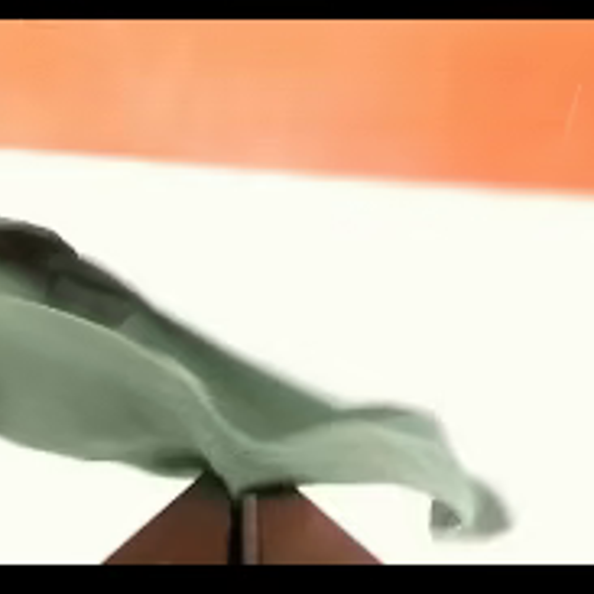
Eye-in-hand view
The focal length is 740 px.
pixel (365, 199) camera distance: 0.657 m
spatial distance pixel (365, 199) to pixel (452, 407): 0.197 m
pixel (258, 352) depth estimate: 0.635 m
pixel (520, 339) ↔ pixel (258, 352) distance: 0.210 m
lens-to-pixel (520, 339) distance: 0.576 m
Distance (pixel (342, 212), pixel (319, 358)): 0.129 m
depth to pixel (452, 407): 0.573 m
